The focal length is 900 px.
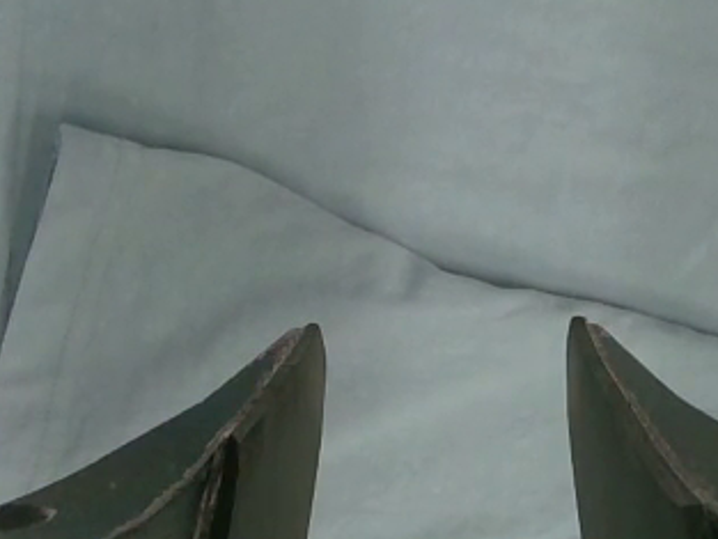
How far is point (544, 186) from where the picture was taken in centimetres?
34.3

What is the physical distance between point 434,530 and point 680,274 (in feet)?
0.495

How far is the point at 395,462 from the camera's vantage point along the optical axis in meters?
0.336

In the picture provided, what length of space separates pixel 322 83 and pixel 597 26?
4.64 inches

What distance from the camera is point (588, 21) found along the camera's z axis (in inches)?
13.39

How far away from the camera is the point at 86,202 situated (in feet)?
0.898

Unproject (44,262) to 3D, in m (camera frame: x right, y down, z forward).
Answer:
(-0.091, -0.002, 0.274)

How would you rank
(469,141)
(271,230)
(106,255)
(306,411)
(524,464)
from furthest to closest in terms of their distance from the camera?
(524,464) → (469,141) → (271,230) → (106,255) → (306,411)

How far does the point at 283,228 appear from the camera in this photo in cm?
30.4

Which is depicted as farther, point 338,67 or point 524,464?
point 524,464

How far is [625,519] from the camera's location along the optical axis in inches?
3.79

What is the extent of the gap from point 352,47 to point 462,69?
44mm

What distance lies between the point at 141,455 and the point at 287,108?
0.216m

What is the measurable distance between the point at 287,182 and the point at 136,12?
0.232 feet

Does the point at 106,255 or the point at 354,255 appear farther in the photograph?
the point at 354,255

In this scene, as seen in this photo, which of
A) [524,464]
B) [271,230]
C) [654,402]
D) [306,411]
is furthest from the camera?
[524,464]

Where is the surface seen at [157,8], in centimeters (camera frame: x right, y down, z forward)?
(-6.1, -7.9, 27.6)

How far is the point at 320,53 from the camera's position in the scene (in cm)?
29.9

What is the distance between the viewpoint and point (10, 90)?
0.263 meters

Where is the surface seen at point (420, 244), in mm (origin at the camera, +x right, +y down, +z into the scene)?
(23, -9, 326)

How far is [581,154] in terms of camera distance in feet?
1.143

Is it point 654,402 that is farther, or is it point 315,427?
point 315,427

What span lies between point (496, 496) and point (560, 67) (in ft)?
0.561
